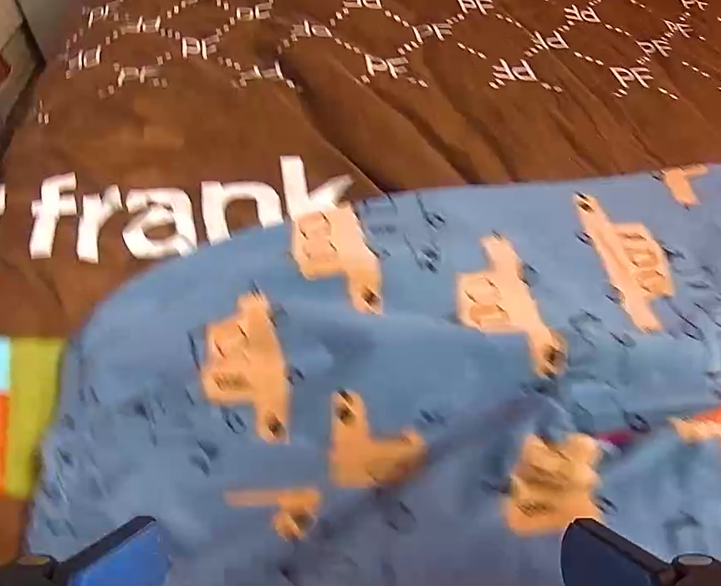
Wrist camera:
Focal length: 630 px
Between the spot at [409, 370] and the spot at [37, 115], which is nearer the lens? -> The closer one is the spot at [409, 370].
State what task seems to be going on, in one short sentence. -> The gripper seems to be handling a blue printed cloth, perhaps to fold or straighten it.
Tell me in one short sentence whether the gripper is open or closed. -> The gripper is open, with its two jaws spread wide apart.
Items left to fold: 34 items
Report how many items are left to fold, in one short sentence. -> There are 34 items left to fold.
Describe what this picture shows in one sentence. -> A blue cloth printed with orange vehicle-like shapes lies on a brown fabric with white lettering and a white "PF" pattern, with two gripper jaws at the bottom edge.
Could you figure out which of the spot at [7, 446] and the spot at [415, 251] is farther away? -> The spot at [415, 251].
